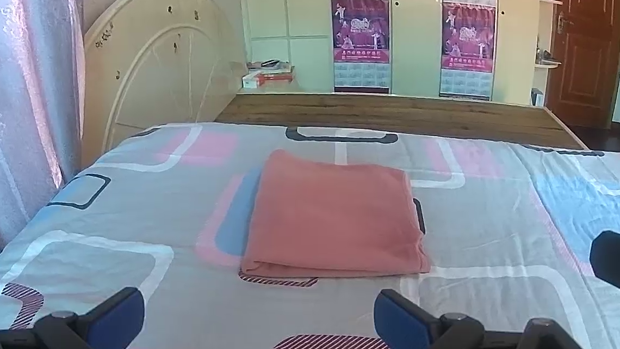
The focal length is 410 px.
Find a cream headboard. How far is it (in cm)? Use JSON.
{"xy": [156, 57], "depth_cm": 144.9}
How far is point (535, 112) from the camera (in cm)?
193.2
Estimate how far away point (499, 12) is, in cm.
220.6
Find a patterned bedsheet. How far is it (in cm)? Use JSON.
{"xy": [161, 264], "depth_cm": 56.6}
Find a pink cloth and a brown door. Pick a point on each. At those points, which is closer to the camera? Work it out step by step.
Pink cloth: at (333, 218), depth ≈ 60.0 cm
Brown door: at (586, 25), depth ≈ 235.5 cm
Comparison: 60.0 < 235.5
Closer: pink cloth
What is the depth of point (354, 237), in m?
0.566
